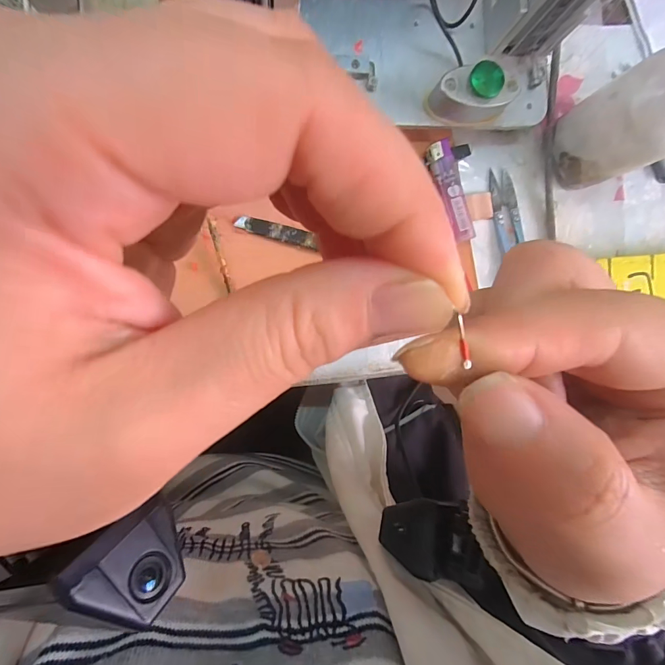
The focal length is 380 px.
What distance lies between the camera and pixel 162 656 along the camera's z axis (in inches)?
5.97

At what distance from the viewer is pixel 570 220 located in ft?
1.061

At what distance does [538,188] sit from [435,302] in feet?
1.047

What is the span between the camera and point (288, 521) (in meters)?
0.229

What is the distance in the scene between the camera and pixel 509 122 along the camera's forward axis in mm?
292

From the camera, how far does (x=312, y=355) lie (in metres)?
0.067

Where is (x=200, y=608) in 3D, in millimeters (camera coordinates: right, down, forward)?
(-59, 123, 171)

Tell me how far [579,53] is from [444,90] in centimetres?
15.2

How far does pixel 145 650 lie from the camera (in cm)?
15.1

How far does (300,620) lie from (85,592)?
0.370 feet

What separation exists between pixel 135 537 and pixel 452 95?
0.296m

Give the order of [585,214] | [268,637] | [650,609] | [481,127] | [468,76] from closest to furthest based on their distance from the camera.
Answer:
1. [650,609]
2. [268,637]
3. [468,76]
4. [481,127]
5. [585,214]

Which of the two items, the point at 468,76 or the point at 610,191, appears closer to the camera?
the point at 468,76

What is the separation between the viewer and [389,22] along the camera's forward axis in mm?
277

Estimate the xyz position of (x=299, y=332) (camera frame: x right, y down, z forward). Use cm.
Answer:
(-0.5, 0.0, 6.4)

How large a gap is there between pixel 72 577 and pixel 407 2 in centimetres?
36.9

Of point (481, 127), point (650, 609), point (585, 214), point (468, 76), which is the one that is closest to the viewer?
point (650, 609)

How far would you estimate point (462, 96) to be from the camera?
0.848ft

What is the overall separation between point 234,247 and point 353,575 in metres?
0.222

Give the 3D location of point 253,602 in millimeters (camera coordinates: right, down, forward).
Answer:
(-37, 125, 178)

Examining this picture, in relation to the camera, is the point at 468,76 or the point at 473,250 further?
the point at 473,250

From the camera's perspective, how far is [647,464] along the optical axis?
9.1 cm
